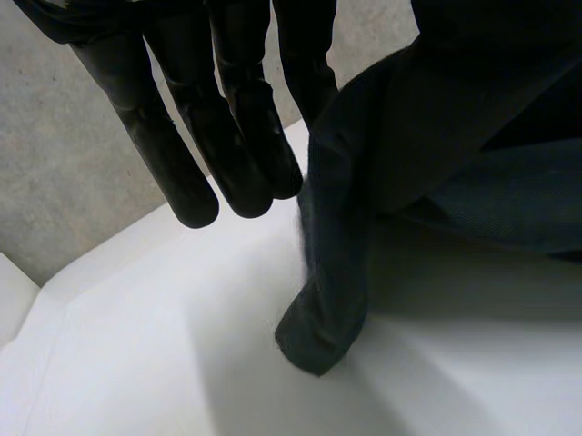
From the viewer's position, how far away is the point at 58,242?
1.768 ft

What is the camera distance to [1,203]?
1.626ft

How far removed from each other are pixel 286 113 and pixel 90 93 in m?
0.297

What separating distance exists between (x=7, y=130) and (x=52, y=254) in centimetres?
18.6

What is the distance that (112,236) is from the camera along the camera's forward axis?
0.563m

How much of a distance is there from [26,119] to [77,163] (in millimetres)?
80

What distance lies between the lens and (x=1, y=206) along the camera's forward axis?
497 millimetres

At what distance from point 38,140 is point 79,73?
109 millimetres

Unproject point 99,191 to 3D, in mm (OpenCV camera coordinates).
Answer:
(-292, -45, 539)

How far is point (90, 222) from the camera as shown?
0.548m

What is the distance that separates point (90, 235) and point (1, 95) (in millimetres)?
217

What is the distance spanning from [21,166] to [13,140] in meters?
0.036

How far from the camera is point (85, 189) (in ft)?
1.740

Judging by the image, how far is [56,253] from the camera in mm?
543

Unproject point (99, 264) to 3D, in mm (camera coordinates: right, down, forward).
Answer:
(-265, 60, 488)

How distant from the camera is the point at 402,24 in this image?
25.56 inches

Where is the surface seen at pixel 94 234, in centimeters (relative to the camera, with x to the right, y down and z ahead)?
(-30.9, 2.2, 55.4)

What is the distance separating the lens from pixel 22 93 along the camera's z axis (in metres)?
0.466
